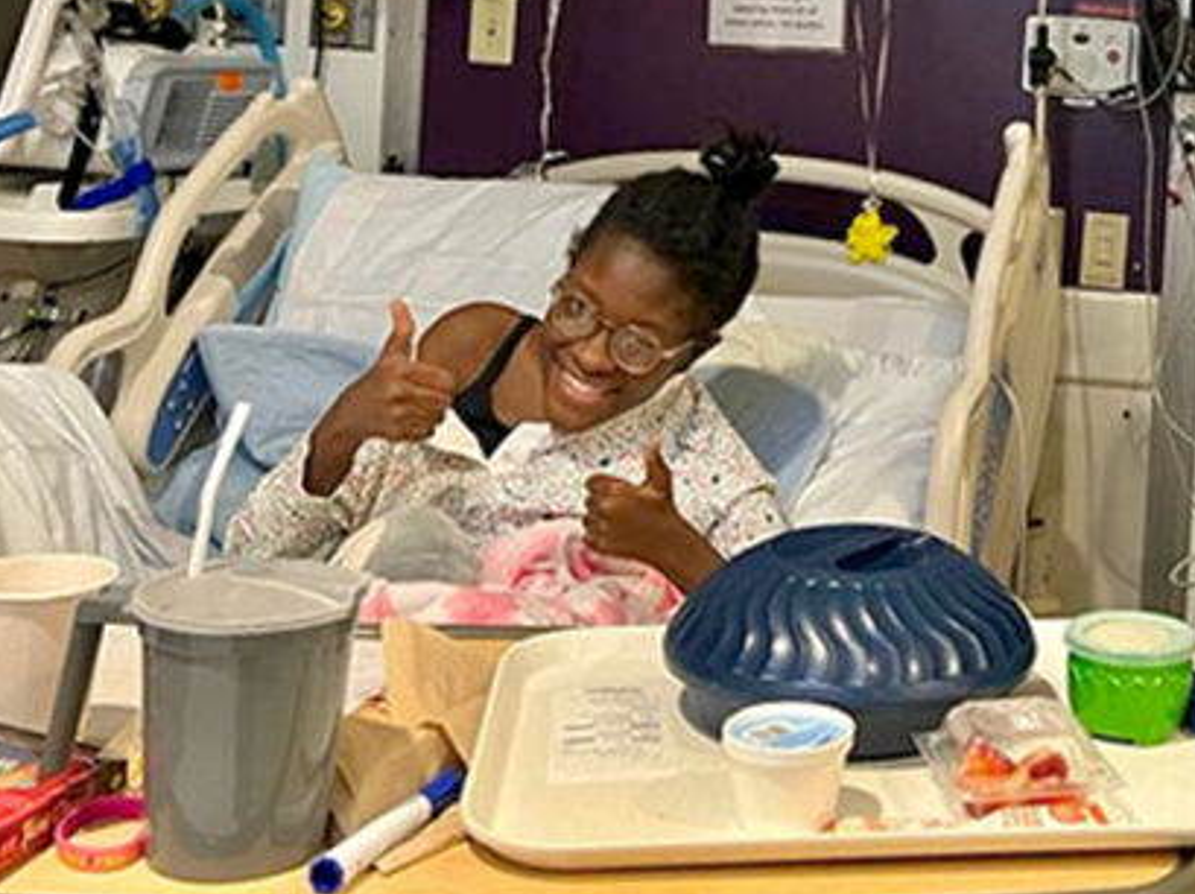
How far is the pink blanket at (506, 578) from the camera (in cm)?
165.4
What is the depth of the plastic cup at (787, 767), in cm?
97.2
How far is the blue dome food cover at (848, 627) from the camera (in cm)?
109.4
